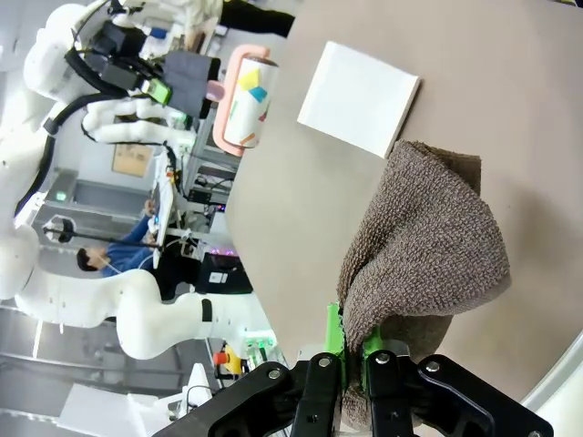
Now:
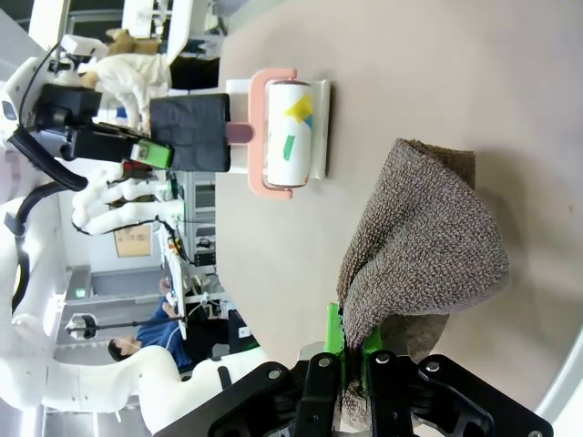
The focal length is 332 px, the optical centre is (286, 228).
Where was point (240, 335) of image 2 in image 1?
[211, 280]
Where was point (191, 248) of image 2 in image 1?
[189, 183]
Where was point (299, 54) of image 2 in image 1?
[392, 41]
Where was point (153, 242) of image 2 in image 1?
[150, 166]
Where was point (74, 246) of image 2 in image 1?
[68, 148]
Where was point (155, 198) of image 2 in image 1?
[166, 124]
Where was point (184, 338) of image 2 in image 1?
[155, 267]
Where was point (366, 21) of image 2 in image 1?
[470, 42]
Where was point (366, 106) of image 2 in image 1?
[447, 111]
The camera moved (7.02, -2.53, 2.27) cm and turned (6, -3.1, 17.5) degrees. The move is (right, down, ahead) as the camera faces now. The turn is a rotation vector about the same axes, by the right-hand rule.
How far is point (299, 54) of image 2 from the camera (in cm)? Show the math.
Match in image 1: (392, 41)
Lens distortion: too large to triangulate
Depth ≈ 37.6 cm
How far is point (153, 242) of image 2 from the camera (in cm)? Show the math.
Match in image 1: (150, 166)
Lens distortion: too large to triangulate
Depth ≈ 284.5 cm
